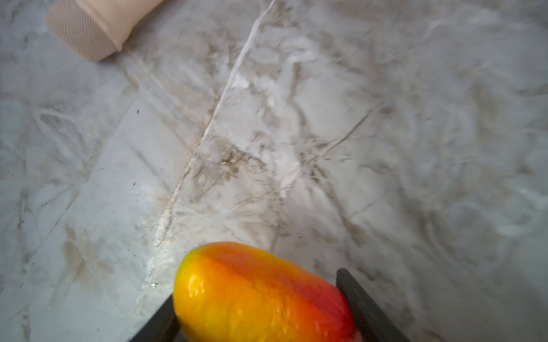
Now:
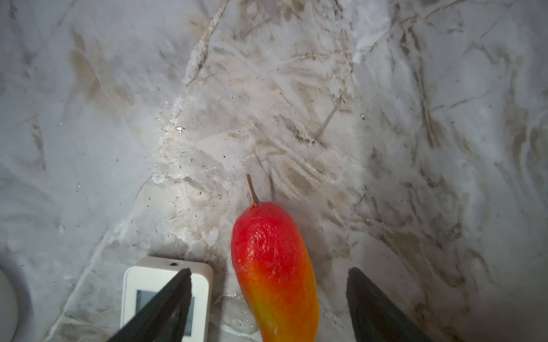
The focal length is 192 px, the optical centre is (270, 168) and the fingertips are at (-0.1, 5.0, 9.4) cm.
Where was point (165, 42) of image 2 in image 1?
[138, 217]
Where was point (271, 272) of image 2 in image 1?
out of view
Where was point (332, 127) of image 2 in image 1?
[277, 250]
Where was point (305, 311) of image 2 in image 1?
out of view
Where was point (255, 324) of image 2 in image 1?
out of view
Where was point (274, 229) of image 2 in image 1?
out of view
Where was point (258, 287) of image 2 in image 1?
out of view
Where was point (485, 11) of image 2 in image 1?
[360, 143]
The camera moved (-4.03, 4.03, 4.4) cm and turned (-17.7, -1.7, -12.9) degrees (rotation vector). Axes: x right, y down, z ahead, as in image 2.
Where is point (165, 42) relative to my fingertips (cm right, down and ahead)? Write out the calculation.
Same point in image 1: (138, 217)
Lens distortion: small, but non-square pixels can throw off triangulation
Estimated depth ~ 12.7 cm
Right of the camera ~ -7.0 cm
Down from the camera ~ -7.8 cm
From the fingertips = (right, down, depth) - fingertips = (-7.0, -7.8, 12.7) - (-0.1, 5.0, 9.4) = (-6.9, -12.8, 3.3) cm
Between the fingers? no
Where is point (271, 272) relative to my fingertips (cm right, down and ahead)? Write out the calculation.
Same point in image 1: out of view, so can't triangulate
Estimated depth ~ 9.6 cm
Right of the camera ~ 0.0 cm
Down from the camera ~ 4.9 cm
From the fingertips = (right, down, depth) - fingertips = (0.0, 4.9, 9.6) - (-0.1, 5.0, 9.4) = (0.1, -0.1, 0.2) cm
Between the fingers? yes
